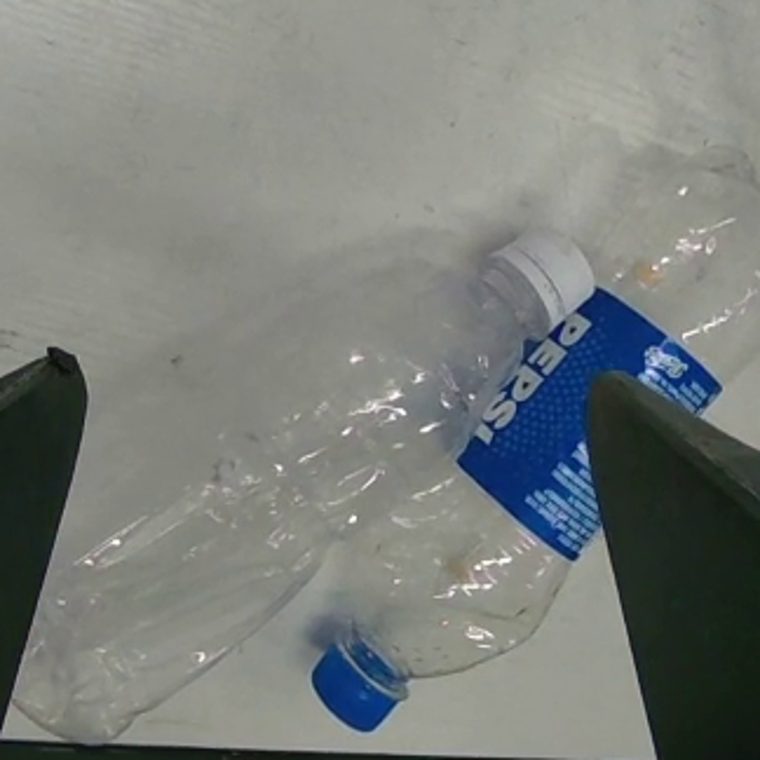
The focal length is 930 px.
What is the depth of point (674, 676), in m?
0.11
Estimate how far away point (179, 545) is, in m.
0.26
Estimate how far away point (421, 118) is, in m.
0.30
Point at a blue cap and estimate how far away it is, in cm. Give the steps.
Position in the image: (357, 681)
Endpoints: (325, 652), (386, 714)
Size in the image = √((386 - 325)² + (714 - 652)²) = 87 px
Physical size ≈ 2.9 cm
Depth = focal length · physical size / size in the image = 930 · 2.9 / 87 = 31.0 cm
